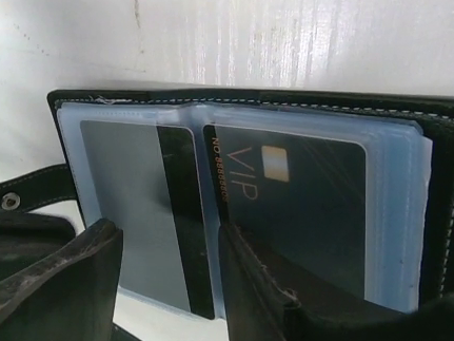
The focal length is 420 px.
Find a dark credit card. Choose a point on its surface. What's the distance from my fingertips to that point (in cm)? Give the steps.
Where the fingertips would meet: pixel (170, 228), depth ≈ 14.9 cm
Dark credit card: pixel (291, 189), depth ≈ 12.5 cm
Forward = object depth - fingertip depth = 12.5 - 14.9 = -2.4 cm
Right of the fingertips ≈ 3.7 cm
Down from the fingertips ≈ -1.5 cm
Distance = √(forward² + right² + down²) = √((-2.4)² + 3.7² + (-1.5)²) = 4.7 cm
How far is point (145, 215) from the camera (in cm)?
17.1
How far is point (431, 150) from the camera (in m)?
0.100
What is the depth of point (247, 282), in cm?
10.2
